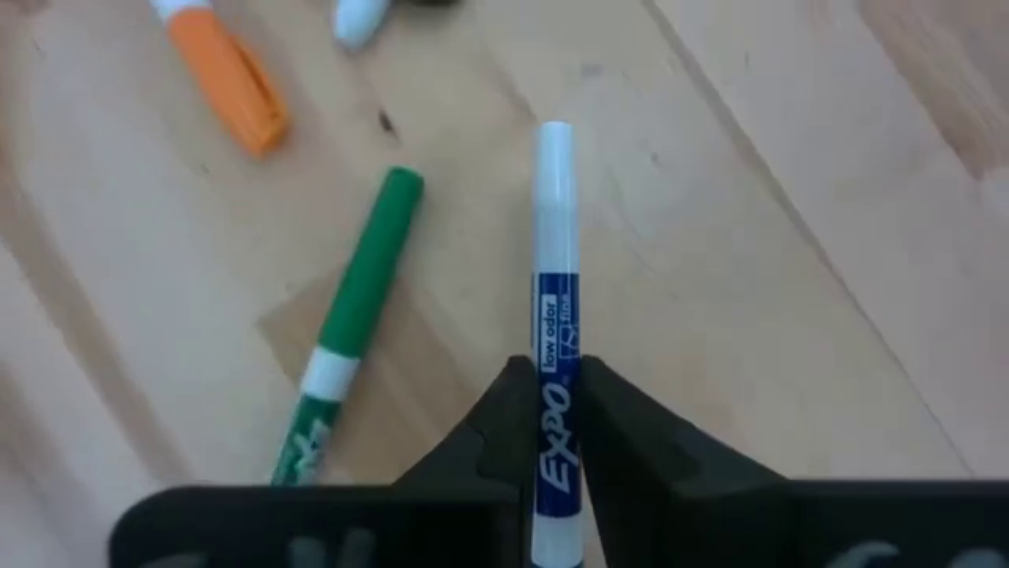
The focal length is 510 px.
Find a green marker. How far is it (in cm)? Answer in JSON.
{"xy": [350, 330], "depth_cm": 12.2}
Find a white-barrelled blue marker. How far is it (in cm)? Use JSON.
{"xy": [554, 300], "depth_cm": 10.0}
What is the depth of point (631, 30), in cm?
13.3
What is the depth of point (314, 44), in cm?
13.3
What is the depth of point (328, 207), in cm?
13.1
